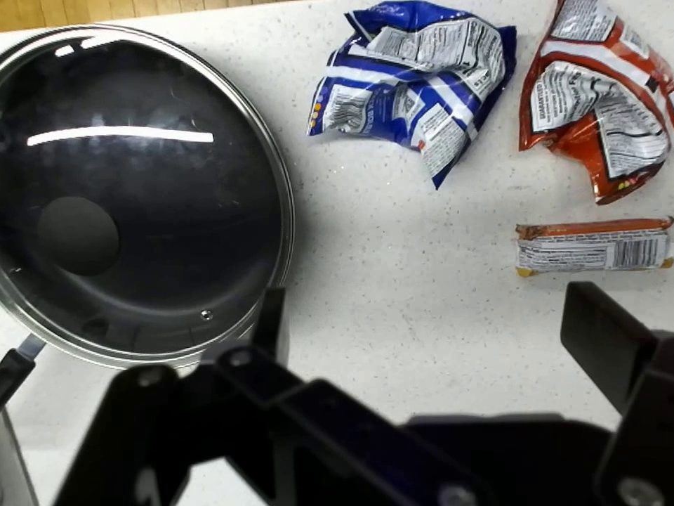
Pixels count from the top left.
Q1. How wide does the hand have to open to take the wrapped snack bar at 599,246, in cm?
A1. about 4.1 cm

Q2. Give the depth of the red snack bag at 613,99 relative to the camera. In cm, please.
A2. about 36.2 cm

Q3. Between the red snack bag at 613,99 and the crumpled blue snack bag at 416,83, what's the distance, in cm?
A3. about 13.7 cm

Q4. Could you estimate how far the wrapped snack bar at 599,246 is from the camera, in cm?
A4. about 41.9 cm

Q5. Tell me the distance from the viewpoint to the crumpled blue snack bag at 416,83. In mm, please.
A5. about 381 mm

